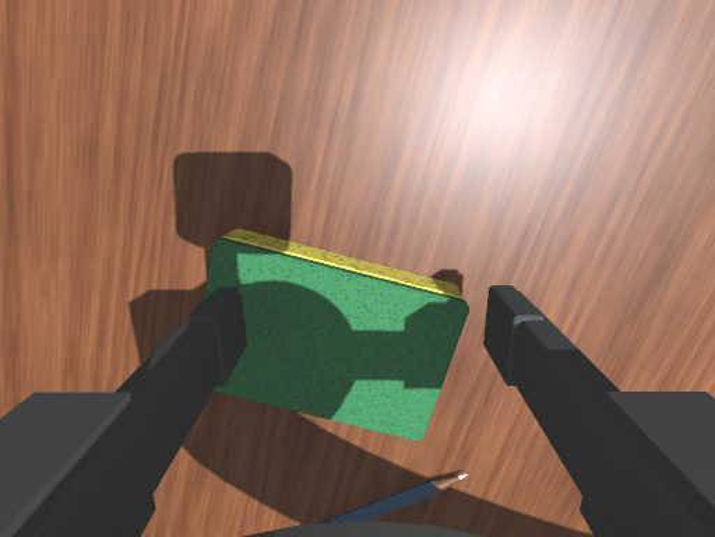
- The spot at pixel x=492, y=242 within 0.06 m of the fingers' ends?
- no
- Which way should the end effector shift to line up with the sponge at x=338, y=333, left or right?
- left
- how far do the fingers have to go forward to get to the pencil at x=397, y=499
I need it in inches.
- 1.2 in
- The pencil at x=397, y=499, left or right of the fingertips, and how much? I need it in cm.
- 1.9 cm to the right
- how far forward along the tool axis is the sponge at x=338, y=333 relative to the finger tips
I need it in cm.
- 1.5 cm
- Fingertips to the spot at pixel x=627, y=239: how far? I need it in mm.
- 128 mm
